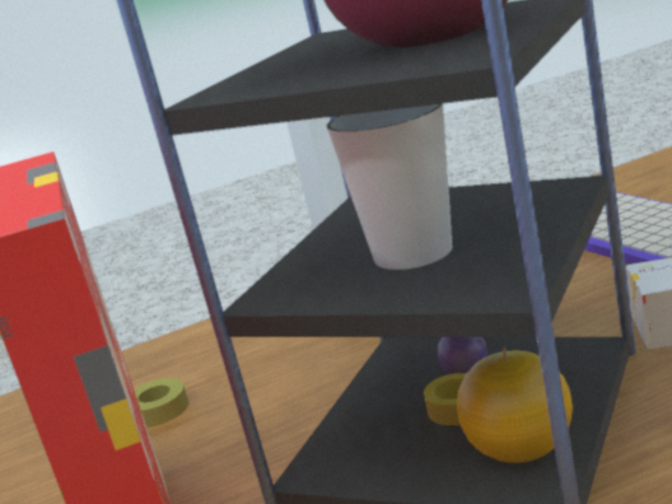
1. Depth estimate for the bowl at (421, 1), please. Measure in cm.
58.5 cm
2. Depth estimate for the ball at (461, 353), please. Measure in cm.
78.8 cm
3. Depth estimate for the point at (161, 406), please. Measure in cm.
88.5 cm
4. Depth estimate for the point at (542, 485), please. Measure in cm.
64.9 cm
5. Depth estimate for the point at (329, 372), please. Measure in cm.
91.3 cm
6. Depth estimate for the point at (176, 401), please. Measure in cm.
89.4 cm
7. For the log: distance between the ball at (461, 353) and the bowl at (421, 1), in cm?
32.0 cm
